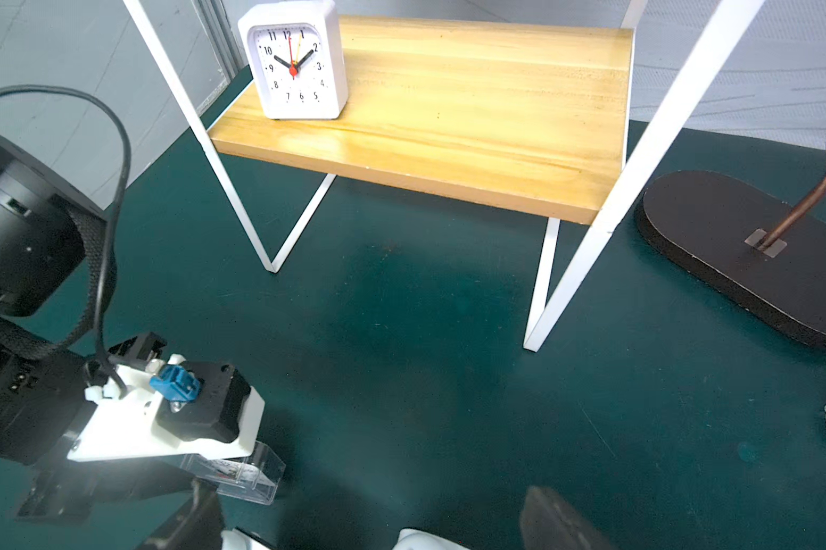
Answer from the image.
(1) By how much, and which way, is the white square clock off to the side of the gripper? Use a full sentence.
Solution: Measured left/right from the fingertips, the white square clock sits 2.1 inches left.
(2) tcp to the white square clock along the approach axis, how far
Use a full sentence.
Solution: The white square clock lies ahead of the gripper tips, along the gripper axis, by 8.5 inches.
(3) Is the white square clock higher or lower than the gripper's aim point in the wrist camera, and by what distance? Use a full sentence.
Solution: The up/down move of the end effector in its own frame that lines it up with the white square clock is 5.3 inches up.
